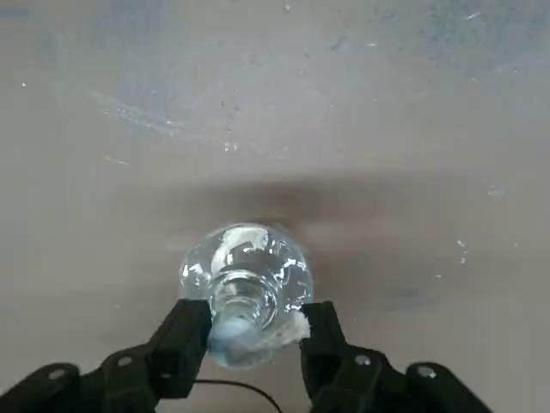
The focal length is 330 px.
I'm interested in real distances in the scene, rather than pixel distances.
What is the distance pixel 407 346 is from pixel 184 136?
0.723 feet

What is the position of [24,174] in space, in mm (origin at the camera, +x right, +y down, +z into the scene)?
(-171, -24, 222)

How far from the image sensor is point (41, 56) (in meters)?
0.209

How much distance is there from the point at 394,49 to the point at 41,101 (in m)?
0.229

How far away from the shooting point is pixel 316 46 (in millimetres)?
209

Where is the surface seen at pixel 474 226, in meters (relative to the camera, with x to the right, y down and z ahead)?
(0.138, 0.012, 0.230)

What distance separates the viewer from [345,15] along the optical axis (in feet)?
0.675

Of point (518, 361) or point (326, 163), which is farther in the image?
point (518, 361)

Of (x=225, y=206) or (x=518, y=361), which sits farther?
(x=518, y=361)

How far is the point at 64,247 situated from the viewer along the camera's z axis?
0.758 feet

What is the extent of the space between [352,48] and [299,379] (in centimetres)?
23.6

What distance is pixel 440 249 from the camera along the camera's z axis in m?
0.233

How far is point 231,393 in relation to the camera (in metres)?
0.253

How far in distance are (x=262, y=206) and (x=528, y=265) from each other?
0.638ft

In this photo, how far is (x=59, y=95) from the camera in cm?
21.3

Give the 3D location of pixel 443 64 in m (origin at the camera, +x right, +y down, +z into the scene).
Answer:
(0.106, -0.093, 0.211)

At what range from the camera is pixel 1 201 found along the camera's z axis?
8.86 inches

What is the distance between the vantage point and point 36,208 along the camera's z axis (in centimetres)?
22.6

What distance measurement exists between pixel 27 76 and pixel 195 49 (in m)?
0.110

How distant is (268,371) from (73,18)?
0.896 ft

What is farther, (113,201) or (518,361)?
(518,361)
